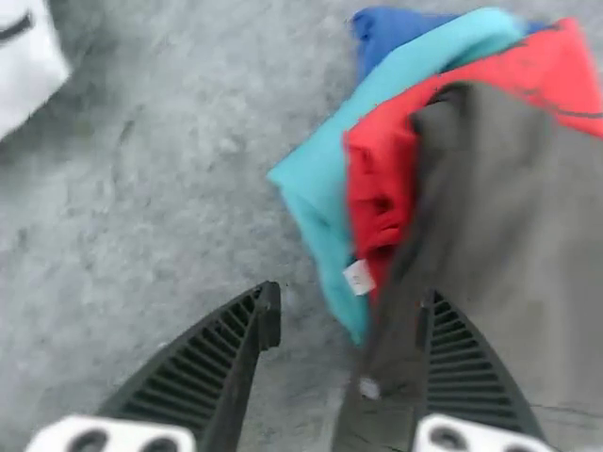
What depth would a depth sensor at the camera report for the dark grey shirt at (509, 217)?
Maybe 0.144 meters.
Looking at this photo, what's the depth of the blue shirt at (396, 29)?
Close to 0.206 meters.
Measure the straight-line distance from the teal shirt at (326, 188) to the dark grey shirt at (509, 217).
0.092 meters or so.
